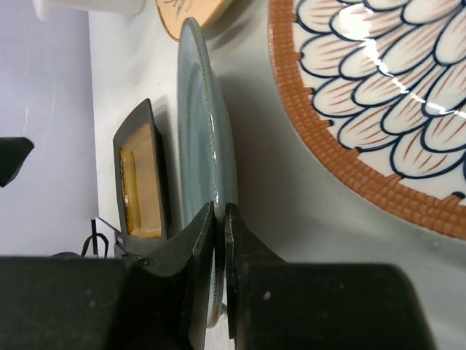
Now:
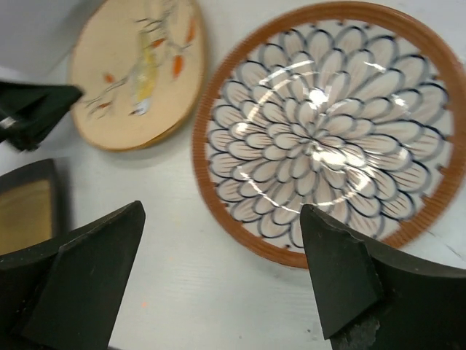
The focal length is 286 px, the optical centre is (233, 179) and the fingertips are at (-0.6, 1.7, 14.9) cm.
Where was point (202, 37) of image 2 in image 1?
out of view
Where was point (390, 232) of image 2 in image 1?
out of view
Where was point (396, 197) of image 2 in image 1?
out of view
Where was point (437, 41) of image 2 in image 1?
out of view
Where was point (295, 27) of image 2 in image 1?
out of view
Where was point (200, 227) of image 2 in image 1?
[299, 163]
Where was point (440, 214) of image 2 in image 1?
out of view
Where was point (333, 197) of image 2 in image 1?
out of view
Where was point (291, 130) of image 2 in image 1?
out of view
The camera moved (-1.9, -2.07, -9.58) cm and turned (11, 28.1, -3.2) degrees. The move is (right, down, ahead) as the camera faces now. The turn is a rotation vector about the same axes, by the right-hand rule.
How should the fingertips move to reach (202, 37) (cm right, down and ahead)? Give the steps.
Same point in image 1: out of view, so can't triangulate
Estimated depth: about 28.6 cm
Right of the camera = (x - centre x) * depth / focal length = (202 - 233) * 28.6 / 286 = -3.1 cm
Down from the camera = (y - centre y) * depth / focal length = (37 - 179) * 28.6 / 286 = -14.2 cm
From the fingertips = (right, down, depth) - fingertips = (-3.1, -14.2, 28.6) - (-0.6, 1.7, 14.9) = (-2.5, -15.9, 13.7) cm
Between the fingers? no
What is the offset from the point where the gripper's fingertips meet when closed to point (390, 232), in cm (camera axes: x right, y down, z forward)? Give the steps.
Same point in image 1: out of view, so can't triangulate
Estimated depth: about 18.8 cm
Right of the camera: about 10.5 cm
Down from the camera: about 3.6 cm
From the fingertips = (right, down, depth) - fingertips = (10.5, 3.6, 18.8) - (-0.6, 1.7, 14.9) = (11.1, 1.9, 3.9) cm
Between the fingers? no
